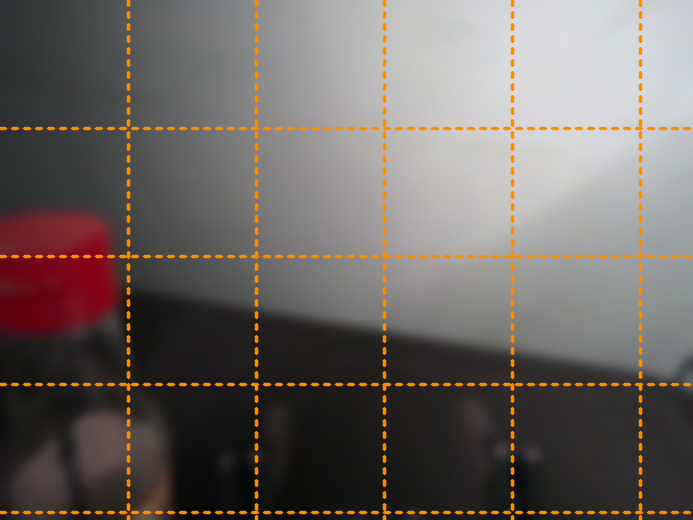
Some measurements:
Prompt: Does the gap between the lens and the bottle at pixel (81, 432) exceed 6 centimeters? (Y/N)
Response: Y

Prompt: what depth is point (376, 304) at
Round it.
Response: Roughly 72 centimeters from the viewpoint.

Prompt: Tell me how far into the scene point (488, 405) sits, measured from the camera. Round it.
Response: Close to 32 centimeters.

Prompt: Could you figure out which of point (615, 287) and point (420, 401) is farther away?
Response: Point (615, 287) is deeper.

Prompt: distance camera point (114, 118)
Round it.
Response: It's about 64 centimeters away.

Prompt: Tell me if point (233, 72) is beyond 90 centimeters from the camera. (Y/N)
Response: N

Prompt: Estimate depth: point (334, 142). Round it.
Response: I'd say 62 centimeters.

